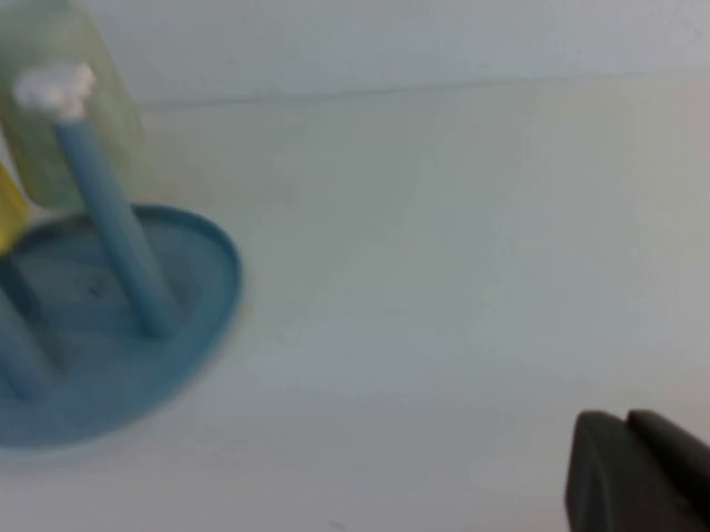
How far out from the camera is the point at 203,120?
53.0cm

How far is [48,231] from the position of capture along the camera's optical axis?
0.444 meters

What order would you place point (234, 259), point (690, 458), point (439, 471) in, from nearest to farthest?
1. point (690, 458)
2. point (439, 471)
3. point (234, 259)

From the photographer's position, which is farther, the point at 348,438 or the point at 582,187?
the point at 582,187

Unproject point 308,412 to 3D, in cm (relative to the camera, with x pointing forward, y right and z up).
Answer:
(31.8, -1.7, -6.6)

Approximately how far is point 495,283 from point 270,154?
205 millimetres

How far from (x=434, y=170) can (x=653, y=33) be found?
22.2 cm

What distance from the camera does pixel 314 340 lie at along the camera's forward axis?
350 millimetres

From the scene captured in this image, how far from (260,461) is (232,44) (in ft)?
1.271

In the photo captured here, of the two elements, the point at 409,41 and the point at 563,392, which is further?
the point at 409,41

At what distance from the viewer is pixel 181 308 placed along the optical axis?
384 mm

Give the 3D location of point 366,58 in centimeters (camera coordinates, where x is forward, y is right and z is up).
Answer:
(55.6, 1.7, 17.9)

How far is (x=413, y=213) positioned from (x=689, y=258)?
0.158 meters

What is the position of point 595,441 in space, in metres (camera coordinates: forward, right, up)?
(0.103, 0.038, -0.026)

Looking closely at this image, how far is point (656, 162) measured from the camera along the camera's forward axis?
441mm

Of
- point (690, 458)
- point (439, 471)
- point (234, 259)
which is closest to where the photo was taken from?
point (690, 458)

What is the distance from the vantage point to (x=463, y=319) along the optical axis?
350 mm

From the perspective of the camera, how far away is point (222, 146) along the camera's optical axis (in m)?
0.501

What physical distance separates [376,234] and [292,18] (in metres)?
0.236

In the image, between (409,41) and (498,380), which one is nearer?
(498,380)

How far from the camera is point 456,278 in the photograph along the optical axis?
374 mm

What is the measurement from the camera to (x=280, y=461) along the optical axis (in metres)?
0.301

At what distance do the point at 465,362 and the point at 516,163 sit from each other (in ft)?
0.593
